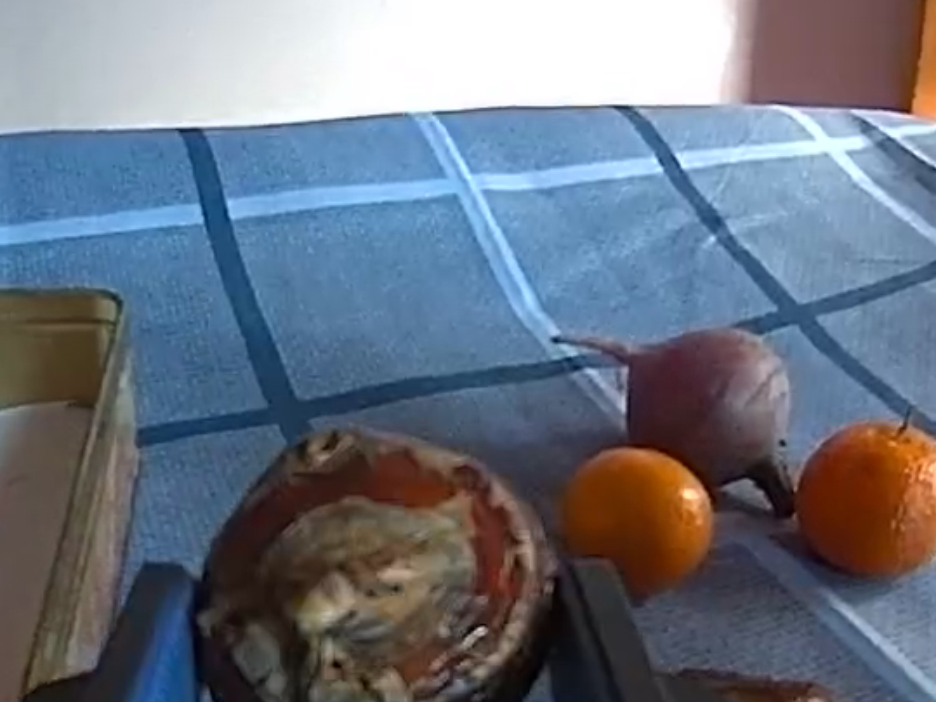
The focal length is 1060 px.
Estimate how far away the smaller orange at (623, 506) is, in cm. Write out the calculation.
Physical size ≈ 4.0 cm
Edges: (576, 473), (703, 562)
Size in the image = √((703 − 576)² + (562 − 473)²) = 155 px
Depth = focal length × physical size / size in the image = 1060 × 4.0 / 155 = 27.4 cm
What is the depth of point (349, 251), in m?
0.412
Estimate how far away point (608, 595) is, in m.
0.108
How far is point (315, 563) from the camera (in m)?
0.106
